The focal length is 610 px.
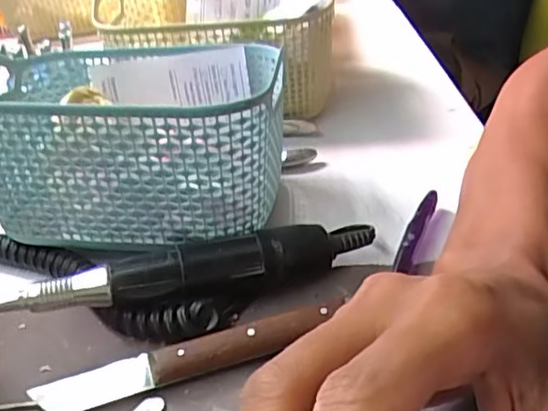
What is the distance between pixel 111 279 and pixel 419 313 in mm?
161

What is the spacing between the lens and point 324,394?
135 mm

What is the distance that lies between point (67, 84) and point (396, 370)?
1.044 feet

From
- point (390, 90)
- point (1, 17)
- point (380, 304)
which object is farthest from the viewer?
point (1, 17)

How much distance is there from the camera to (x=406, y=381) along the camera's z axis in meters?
0.14

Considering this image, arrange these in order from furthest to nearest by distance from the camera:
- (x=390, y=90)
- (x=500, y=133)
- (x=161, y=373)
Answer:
(x=390, y=90), (x=500, y=133), (x=161, y=373)

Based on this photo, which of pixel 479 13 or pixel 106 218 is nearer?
pixel 106 218

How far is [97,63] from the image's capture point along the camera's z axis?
1.279 feet

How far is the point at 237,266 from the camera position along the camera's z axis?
0.28 meters

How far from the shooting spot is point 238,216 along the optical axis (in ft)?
0.99

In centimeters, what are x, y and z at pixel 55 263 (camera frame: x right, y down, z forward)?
(-11.6, 3.1, 32.4)

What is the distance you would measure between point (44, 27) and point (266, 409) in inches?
22.50

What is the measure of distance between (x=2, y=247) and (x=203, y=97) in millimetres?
146

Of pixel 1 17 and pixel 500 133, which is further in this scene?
pixel 1 17

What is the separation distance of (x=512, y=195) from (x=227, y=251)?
0.431 feet

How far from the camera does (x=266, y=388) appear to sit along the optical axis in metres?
0.14

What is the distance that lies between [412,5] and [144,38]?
29.01 inches

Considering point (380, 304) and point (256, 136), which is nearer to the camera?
point (380, 304)

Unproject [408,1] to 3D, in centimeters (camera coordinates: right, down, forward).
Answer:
(22.6, -34.4, 101.9)

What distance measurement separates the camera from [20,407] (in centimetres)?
26.2

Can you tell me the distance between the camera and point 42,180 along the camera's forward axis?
0.30 m

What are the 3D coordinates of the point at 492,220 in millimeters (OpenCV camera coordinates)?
(94, 6, 261)

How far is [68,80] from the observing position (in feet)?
1.27
